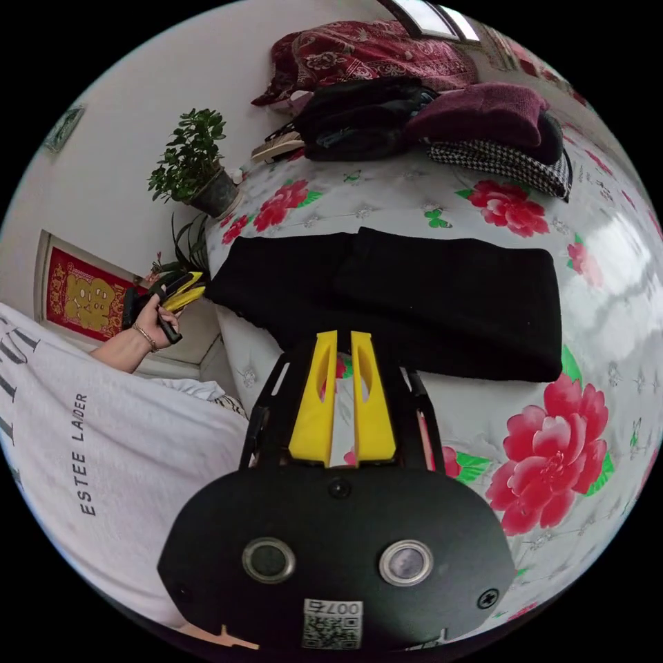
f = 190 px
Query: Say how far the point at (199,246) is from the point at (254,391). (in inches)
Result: 42.2
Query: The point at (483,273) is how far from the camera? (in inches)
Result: 8.0
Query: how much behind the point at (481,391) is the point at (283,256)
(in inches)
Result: 8.0
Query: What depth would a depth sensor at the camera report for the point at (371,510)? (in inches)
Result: 1.5
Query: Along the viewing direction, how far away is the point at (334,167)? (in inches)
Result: 17.9
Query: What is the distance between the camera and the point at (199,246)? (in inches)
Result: 36.0
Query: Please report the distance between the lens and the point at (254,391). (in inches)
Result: 13.5
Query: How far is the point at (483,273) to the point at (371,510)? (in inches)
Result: 11.2
